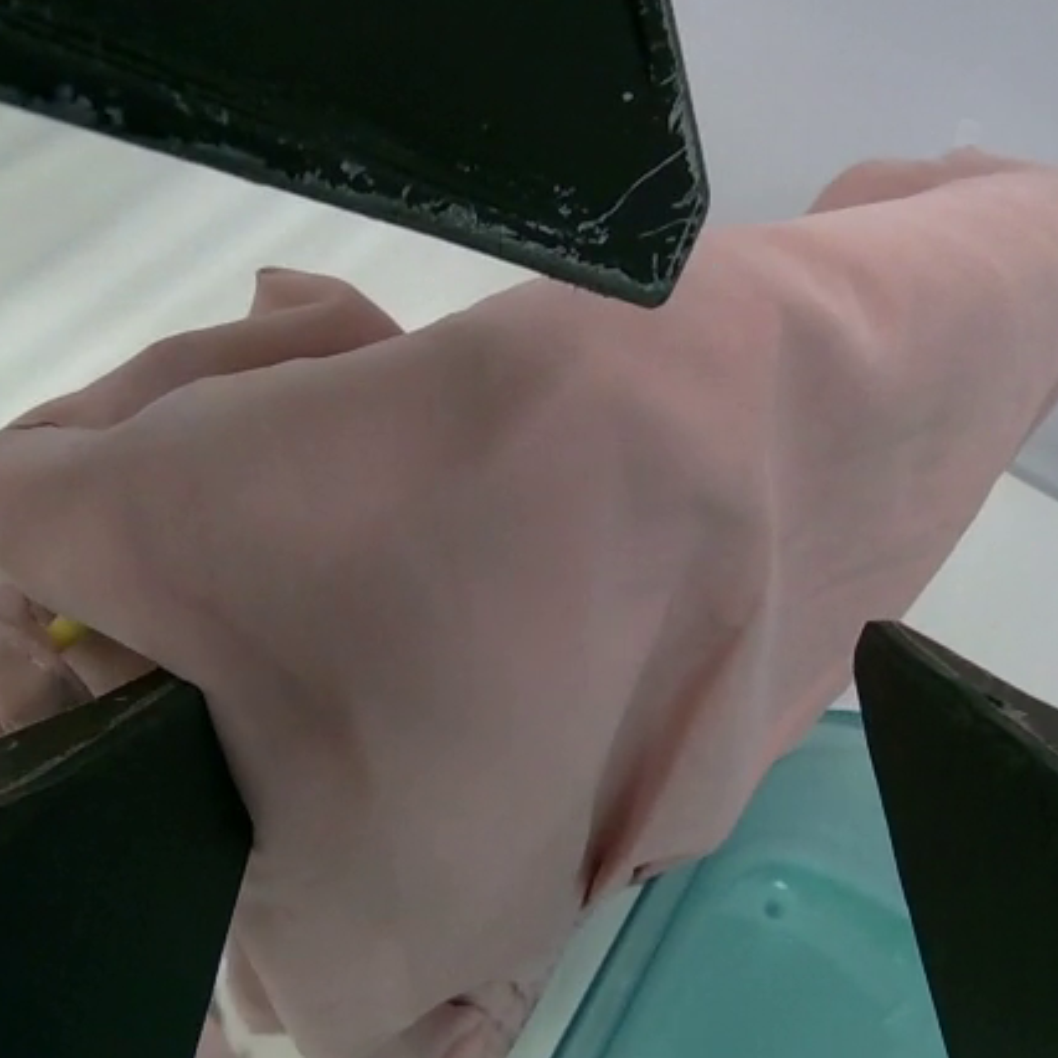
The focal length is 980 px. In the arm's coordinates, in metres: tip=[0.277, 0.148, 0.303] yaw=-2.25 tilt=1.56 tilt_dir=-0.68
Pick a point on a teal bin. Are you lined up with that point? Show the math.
Teal bin: pixel (761, 974)
Going straight down, the gripper lands at: (561, 659)
Error right in the image ≈ 0.153 m
Error up in the image ≈ 0.031 m, ignoring height (the point only appears below the landing spot because of the viewpoint)
Image right, in the arm's axes = (cos(yaw), sin(yaw)) = (cos(-2.25), sin(-2.25)) = (-0.628, -0.778)
Image up, in the arm's axes = (-sin(yaw), cos(yaw)) = (0.778, -0.628)
Move = error right * image right + error up * image up = 0.153 * (-0.628, -0.778) + 0.031 * (0.778, -0.628) = (-0.072, -0.139) m
Goal = tip + move = (0.277, 0.148) + (-0.072, -0.139) = (0.205, 0.009) m
Distance to move = sqrt((-0.072)^2 + (-0.139)^2) = 0.157 m
Lined up (within 0.02 m)? 0.157 >= 0.02, so no
